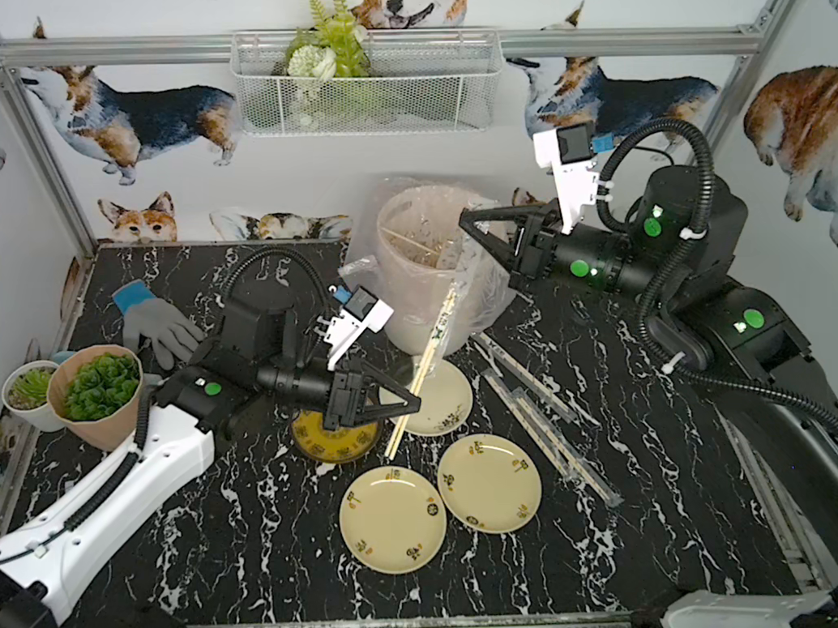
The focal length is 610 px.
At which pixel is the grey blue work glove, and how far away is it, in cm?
(143, 315), 113.7 cm
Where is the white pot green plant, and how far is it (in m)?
(25, 386), 0.895 m
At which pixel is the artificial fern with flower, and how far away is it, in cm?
(330, 70), 83.1 cm
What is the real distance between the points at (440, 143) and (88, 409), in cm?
74.9
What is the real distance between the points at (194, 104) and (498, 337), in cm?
67.3
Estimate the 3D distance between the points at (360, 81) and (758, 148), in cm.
68.2
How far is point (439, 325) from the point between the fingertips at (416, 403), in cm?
8.9
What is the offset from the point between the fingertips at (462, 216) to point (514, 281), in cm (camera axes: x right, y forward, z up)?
3.6, -5.7, -6.6
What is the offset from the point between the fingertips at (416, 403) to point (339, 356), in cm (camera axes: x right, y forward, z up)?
-8.4, -3.0, 5.4
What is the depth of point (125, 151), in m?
1.118
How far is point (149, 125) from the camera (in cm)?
107.2
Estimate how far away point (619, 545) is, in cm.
85.5
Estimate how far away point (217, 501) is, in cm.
90.4
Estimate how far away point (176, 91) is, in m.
1.026
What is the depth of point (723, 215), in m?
0.434
